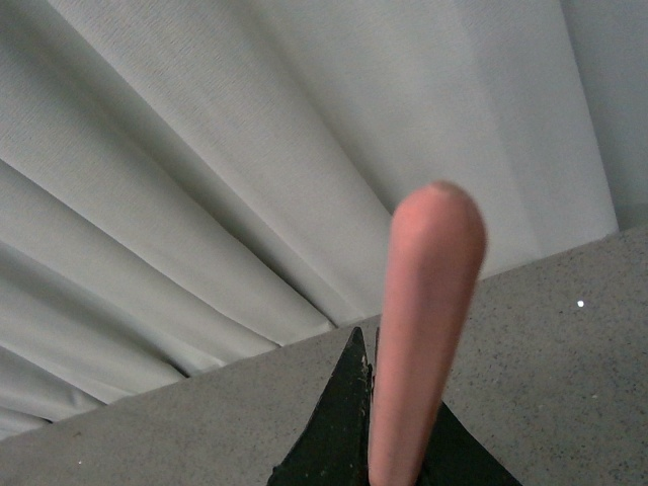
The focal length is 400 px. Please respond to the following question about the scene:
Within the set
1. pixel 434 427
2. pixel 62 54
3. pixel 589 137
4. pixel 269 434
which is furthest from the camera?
pixel 269 434

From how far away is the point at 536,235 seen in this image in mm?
367

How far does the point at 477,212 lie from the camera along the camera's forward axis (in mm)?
45

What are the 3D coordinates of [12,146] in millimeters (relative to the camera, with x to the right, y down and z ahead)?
(-224, -73, 287)

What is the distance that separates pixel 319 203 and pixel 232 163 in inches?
3.02

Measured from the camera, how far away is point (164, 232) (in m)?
0.354

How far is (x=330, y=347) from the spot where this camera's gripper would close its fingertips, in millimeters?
383

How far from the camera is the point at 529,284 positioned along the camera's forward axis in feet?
1.248

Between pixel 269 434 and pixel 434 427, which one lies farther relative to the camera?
pixel 269 434

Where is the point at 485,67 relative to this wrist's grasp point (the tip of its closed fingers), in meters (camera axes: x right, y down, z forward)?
(0.093, -0.136, 0.151)

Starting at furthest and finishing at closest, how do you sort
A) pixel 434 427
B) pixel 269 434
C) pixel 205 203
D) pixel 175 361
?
pixel 175 361 → pixel 269 434 → pixel 205 203 → pixel 434 427

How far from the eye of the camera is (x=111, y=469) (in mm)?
563

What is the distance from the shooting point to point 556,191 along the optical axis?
0.327 m

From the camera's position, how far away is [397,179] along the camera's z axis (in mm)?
357

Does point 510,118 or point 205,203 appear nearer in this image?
point 510,118

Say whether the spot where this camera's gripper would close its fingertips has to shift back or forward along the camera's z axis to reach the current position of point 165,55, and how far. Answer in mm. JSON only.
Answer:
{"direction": "forward", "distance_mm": 141}

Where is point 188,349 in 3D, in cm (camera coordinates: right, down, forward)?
(-18.5, 13.9, 54.7)

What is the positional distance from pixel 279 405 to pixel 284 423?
0.024 m

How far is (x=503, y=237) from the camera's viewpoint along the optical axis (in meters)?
0.381

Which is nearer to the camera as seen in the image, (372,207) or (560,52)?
(560,52)

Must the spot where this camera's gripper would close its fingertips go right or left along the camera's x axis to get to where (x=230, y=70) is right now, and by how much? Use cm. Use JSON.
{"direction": "left", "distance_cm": 6.8}

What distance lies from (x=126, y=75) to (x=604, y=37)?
0.321m

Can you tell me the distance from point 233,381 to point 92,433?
0.304m

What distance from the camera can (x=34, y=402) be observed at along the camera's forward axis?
2.122 feet

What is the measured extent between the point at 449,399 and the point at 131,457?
1.496 ft

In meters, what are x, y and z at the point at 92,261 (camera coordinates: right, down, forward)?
(-0.230, 0.014, 0.397)

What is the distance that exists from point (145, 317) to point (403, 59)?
1.287 feet
